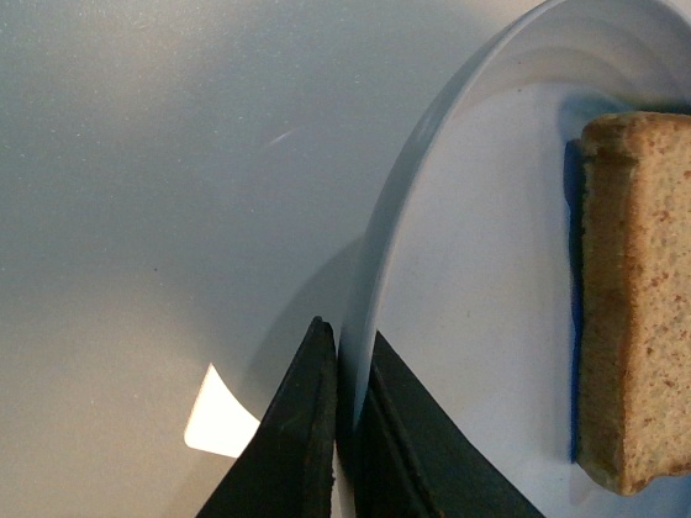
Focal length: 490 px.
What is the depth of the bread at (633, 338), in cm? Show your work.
Real size ≈ 11.2 cm
Endpoints: (633, 112), (633, 492)
Size in the image = 492 - 112 = 380 px
Depth = focal length × real size / size in the image = 490 × 11.2 / 380 = 14.4 cm
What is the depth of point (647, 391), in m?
0.144
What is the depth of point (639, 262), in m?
0.138
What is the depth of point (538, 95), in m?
0.139
